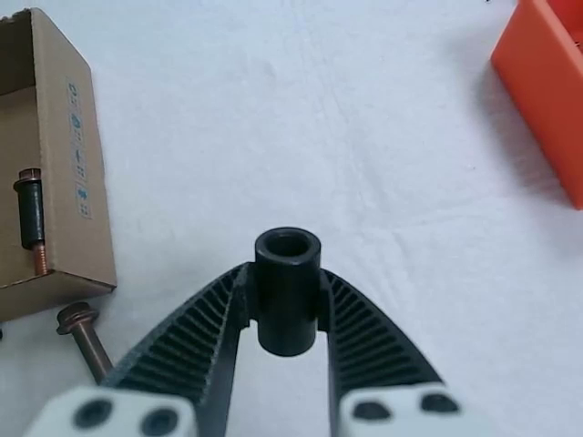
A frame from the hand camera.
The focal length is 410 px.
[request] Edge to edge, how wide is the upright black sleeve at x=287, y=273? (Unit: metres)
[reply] 0.020 m
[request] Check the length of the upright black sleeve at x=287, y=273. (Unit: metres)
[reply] 0.043 m
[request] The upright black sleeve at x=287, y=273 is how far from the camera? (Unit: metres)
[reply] 0.122 m
